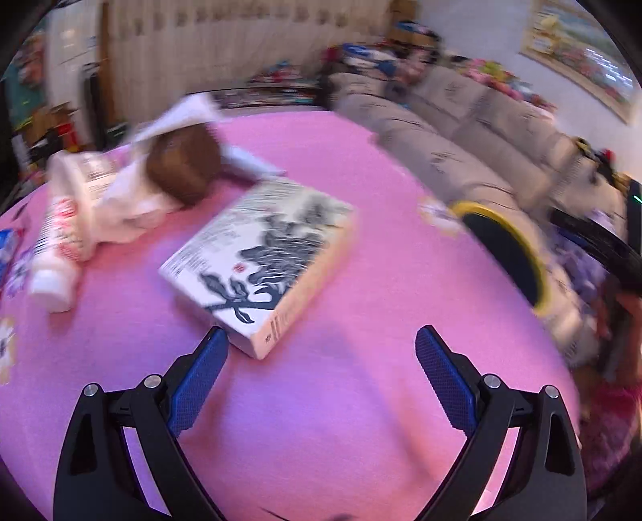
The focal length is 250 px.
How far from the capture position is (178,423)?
2.20 inches

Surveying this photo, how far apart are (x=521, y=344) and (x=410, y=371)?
12.6 centimetres

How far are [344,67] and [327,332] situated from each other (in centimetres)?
231.5

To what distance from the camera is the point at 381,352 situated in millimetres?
137

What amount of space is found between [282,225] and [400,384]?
116 millimetres

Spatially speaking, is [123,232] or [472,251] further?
[472,251]

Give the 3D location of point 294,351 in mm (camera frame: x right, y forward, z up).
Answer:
(-13, 129, -48)

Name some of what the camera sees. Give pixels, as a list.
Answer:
- pink patterned sleeve (614, 421)

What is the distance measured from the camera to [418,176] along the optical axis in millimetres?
1088

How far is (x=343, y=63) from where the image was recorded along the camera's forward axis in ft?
5.399

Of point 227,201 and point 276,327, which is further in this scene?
point 227,201

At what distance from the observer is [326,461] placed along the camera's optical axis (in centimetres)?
9.4

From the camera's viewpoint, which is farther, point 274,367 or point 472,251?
point 472,251

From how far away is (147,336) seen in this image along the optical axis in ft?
0.375

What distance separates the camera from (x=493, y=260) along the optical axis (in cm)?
21.6

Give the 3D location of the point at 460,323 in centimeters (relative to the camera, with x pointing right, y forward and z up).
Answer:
(10.6, 15.9, -4.4)

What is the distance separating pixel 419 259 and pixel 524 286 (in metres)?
0.331

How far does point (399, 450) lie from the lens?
3.95 inches
